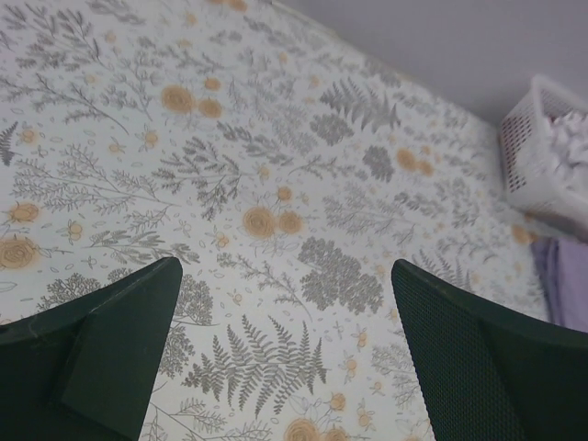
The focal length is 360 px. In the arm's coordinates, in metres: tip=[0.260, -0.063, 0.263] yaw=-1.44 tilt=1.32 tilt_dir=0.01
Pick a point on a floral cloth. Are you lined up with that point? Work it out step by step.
Floral cloth: pixel (217, 135)
Going straight down, the gripper lands at: (174, 332)
Error right in the image ≈ 0.020 m
Error up in the image ≈ 0.235 m
Image right, in the arm's axes = (cos(yaw), sin(yaw)) = (cos(-1.44), sin(-1.44)) = (0.130, -0.991)
Image up, in the arm's axes = (-sin(yaw), cos(yaw)) = (0.991, 0.130)
Move = error right · image right + error up · image up = 0.020 · (0.130, -0.991) + 0.235 · (0.991, 0.130) = (0.235, 0.011) m
Target = tip + move = (0.260, -0.063) + (0.235, 0.011) = (0.495, -0.052) m
Distance to move = √(0.235² + 0.011²) = 0.235 m
Lined up (within 0.02 m)? 0.235 ≥ 0.02, so no
